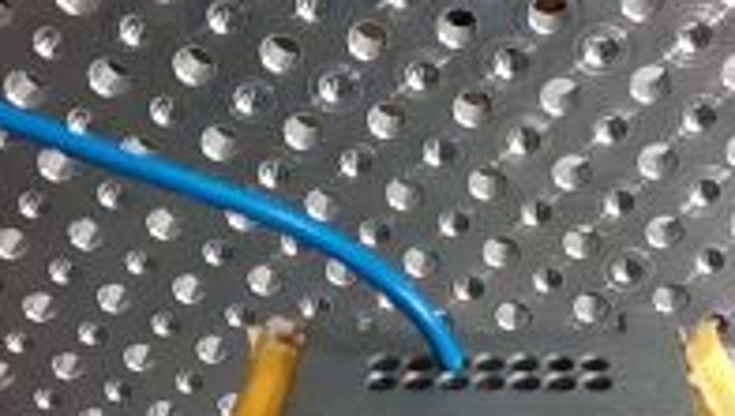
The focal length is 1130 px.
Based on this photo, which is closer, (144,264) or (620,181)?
(620,181)

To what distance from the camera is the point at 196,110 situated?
0.264 meters

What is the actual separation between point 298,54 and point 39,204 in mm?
79

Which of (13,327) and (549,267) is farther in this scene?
(13,327)

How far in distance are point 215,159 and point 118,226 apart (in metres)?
0.033

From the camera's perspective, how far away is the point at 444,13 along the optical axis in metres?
0.243

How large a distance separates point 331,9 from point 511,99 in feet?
0.146

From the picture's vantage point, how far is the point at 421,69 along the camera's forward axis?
255 mm

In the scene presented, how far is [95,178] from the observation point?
27.7cm

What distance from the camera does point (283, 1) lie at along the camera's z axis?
247 mm

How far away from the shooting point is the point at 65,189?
28.0cm

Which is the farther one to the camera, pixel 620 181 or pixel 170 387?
pixel 170 387

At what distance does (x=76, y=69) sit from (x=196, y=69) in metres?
0.026

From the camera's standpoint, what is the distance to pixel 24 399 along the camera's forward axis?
319mm

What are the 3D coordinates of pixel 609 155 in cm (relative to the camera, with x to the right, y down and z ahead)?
(5.6, -1.2, 25.7)

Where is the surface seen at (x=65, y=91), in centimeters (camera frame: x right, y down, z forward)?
(-6.8, -2.7, 26.5)

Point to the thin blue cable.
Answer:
[39,125]

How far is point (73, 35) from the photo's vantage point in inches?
10.13
